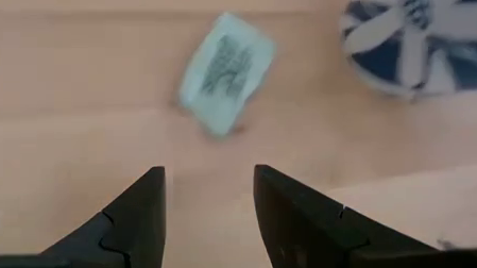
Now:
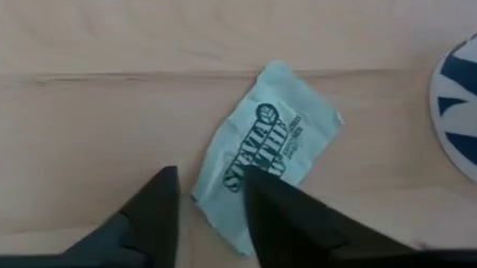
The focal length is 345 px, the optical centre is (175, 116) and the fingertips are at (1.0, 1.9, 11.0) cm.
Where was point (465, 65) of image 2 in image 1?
[354, 4]
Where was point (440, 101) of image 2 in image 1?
[344, 32]
